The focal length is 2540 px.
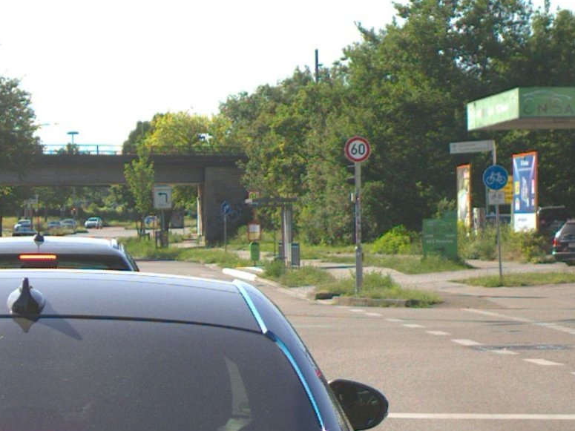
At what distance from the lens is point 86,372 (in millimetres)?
5195

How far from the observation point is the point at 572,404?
22.7 m

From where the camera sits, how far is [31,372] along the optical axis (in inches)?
201

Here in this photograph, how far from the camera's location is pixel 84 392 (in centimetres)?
469

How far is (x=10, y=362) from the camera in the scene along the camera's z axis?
468 centimetres

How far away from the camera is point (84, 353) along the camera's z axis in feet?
15.3

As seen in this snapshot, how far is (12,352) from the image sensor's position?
16.3ft

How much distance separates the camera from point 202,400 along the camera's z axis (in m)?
5.09

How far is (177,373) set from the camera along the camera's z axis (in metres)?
5.33
